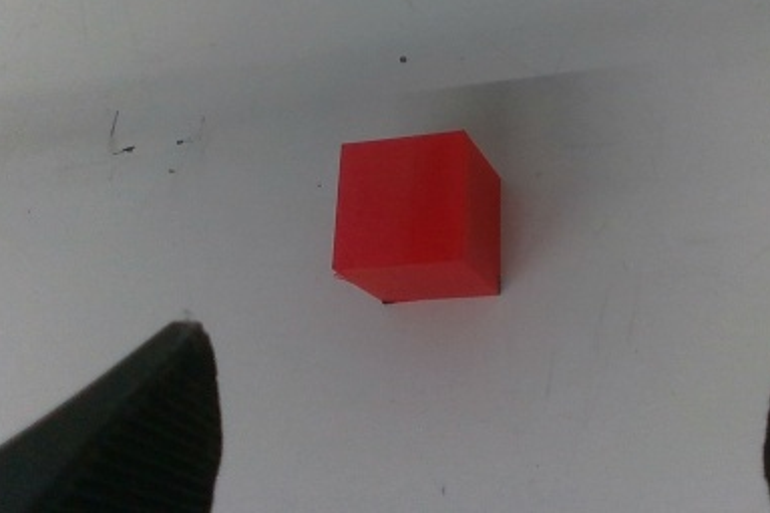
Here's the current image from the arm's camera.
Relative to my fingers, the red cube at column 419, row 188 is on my left.
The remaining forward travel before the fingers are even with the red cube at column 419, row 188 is 18.9cm.
